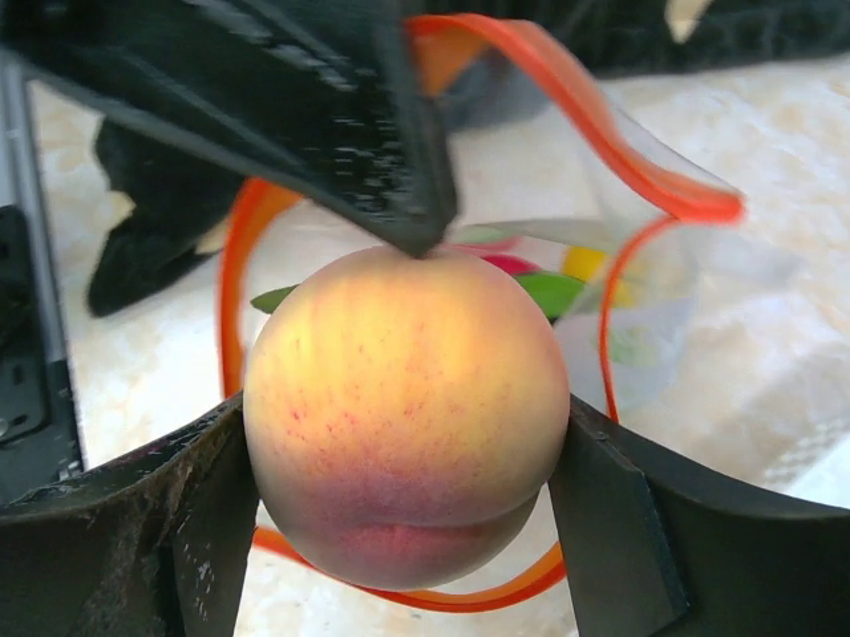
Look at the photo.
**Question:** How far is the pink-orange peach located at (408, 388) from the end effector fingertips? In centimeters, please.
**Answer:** 5.4cm.

